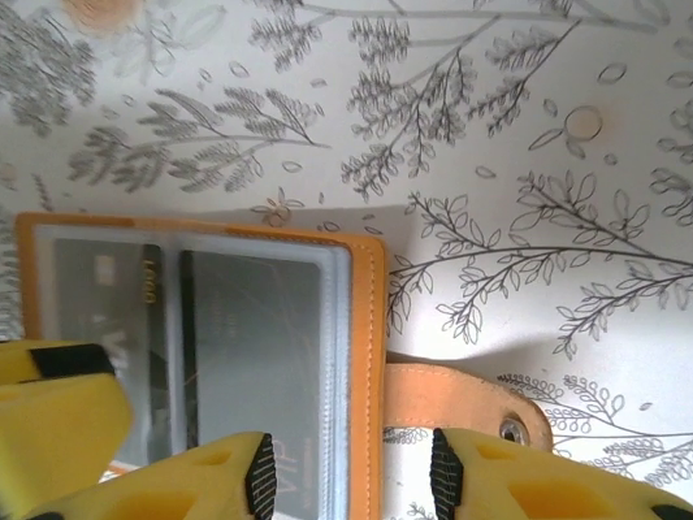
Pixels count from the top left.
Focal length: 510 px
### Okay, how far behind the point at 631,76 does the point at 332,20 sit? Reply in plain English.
Relative to the point at 631,76, the point at 332,20 is further back by 2.5 cm.

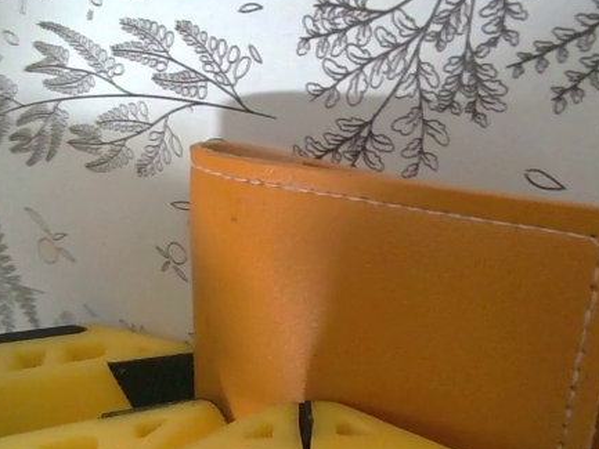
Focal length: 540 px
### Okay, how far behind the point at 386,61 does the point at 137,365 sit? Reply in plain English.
Relative to the point at 386,61, the point at 137,365 is further back by 3.4 cm.

